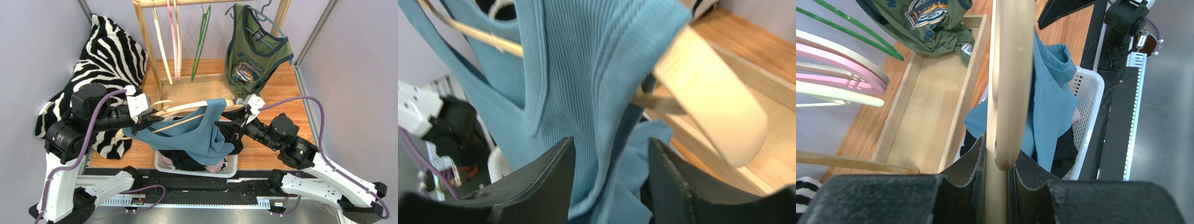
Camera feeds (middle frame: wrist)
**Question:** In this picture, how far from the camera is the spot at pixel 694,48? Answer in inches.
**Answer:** 4.3 in

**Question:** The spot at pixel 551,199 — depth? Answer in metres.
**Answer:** 0.094 m

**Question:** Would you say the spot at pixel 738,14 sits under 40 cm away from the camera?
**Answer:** nope

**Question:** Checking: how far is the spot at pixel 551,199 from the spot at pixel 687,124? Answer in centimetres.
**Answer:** 43.9 cm

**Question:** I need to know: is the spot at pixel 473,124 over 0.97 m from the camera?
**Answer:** nope

